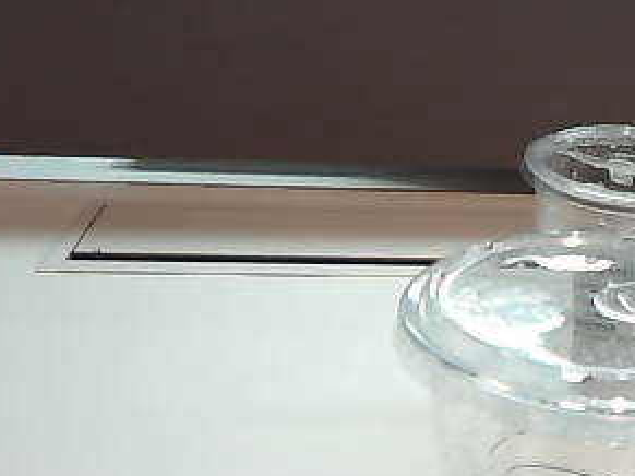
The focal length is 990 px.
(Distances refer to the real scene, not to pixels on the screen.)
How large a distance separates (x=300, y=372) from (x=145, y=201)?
26.7 cm

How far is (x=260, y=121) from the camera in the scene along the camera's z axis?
70.3 cm

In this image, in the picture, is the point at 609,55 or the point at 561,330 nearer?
the point at 561,330

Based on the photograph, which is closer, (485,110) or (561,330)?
(561,330)

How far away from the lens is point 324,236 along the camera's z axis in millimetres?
659

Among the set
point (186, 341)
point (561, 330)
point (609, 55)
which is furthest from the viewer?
point (609, 55)

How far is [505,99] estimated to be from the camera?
68.7cm

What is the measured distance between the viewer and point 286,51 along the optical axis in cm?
67.9

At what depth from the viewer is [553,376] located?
19.6cm

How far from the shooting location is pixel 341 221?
2.246ft

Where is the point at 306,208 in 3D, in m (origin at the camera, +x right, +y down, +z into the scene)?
(-0.007, -0.021, 0.707)

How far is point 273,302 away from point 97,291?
0.099 metres

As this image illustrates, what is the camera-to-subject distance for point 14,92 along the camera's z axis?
0.704m

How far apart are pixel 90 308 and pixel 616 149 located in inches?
11.90

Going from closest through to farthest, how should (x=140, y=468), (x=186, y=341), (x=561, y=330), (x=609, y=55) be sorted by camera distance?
1. (x=561, y=330)
2. (x=140, y=468)
3. (x=186, y=341)
4. (x=609, y=55)

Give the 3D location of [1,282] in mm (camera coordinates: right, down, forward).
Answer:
(-176, 26, 599)

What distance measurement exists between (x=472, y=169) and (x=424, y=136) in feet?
0.164

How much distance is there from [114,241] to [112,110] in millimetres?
102

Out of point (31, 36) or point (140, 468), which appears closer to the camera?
point (140, 468)

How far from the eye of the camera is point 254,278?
1.971 feet

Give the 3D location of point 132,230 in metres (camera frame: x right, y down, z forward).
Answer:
(-0.118, -0.004, 0.673)

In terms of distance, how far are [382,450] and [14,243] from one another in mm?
321

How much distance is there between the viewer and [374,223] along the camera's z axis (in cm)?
68.0
